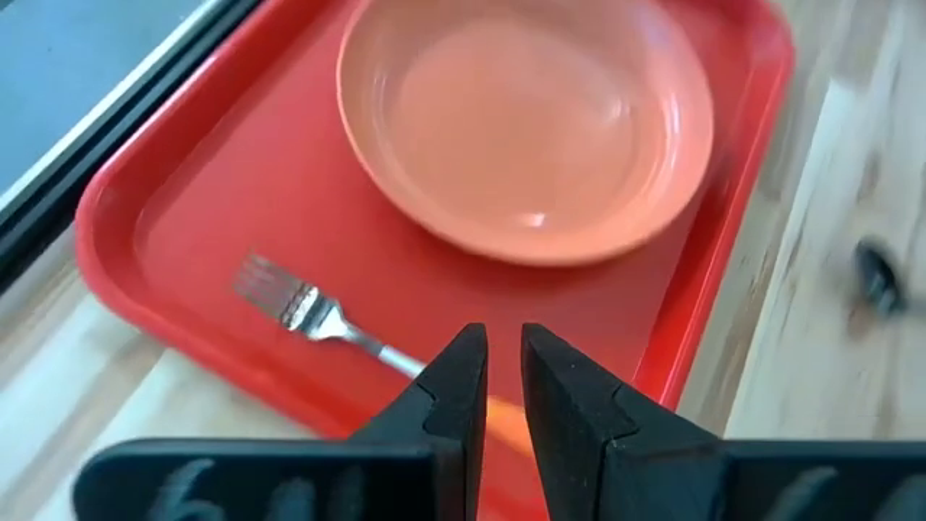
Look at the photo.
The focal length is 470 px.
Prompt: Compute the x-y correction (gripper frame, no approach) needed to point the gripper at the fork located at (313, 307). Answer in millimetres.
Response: To line the gripper up with the fork located at (313, 307) in its own frame, it should move 100 mm left and 61 mm down.

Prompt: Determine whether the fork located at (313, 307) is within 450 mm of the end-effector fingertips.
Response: yes

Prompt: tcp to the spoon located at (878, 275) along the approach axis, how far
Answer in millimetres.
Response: Approximately 207 mm.

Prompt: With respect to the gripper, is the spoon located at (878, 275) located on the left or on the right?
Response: Should be right.

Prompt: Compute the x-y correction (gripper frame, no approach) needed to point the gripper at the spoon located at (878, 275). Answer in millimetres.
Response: Move the gripper 279 mm right and 63 mm down.

